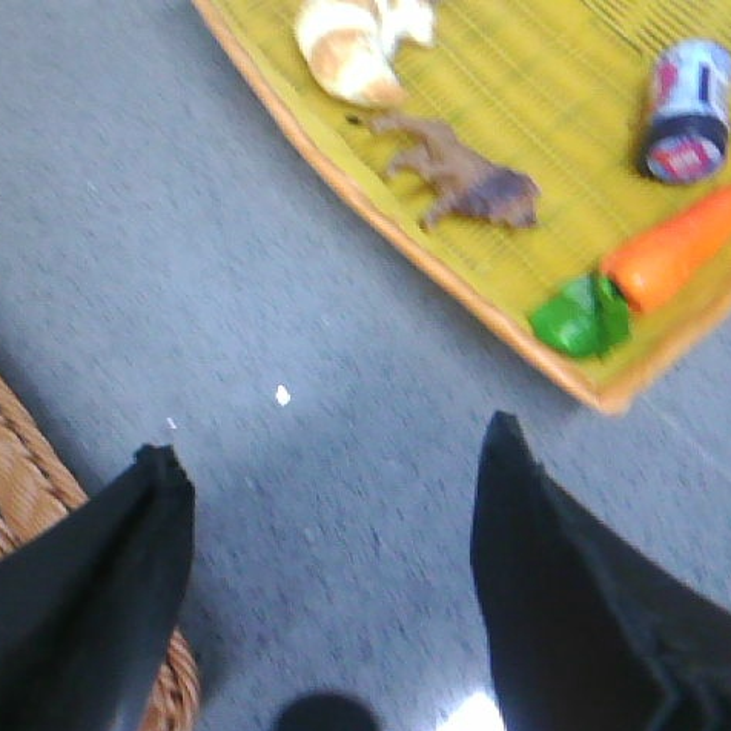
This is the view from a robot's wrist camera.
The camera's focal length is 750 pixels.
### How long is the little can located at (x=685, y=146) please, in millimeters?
90 millimeters.

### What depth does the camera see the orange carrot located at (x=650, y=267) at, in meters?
0.399 meters.

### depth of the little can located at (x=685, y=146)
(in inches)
17.1 inches.

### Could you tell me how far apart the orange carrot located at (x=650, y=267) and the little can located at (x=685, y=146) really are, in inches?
3.4 inches.

